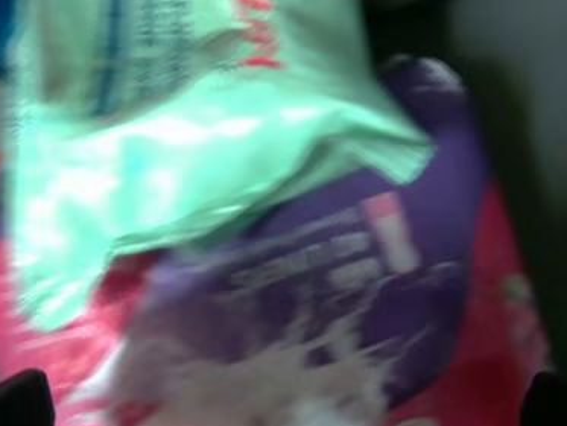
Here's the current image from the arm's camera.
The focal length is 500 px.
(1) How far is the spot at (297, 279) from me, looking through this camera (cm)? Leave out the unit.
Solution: 9.9
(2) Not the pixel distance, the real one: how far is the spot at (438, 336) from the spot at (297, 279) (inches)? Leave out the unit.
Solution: 1.2
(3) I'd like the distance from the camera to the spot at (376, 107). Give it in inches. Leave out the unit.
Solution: 3.0
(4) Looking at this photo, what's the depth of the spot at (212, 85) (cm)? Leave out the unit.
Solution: 7.9
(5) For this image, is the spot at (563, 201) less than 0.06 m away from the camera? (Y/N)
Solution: N
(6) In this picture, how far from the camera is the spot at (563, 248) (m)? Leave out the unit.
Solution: 0.146
